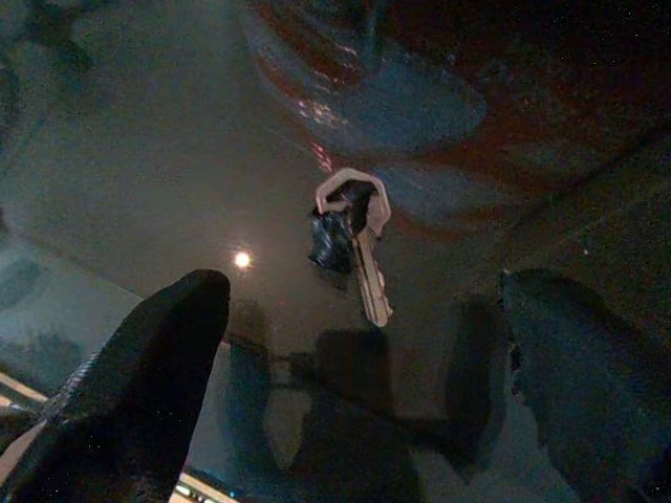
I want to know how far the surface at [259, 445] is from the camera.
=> 122 millimetres
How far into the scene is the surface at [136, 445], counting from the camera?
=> 62 millimetres
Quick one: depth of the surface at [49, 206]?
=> 152 millimetres
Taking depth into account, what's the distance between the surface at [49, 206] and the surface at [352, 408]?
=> 128 millimetres
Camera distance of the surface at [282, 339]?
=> 131 millimetres
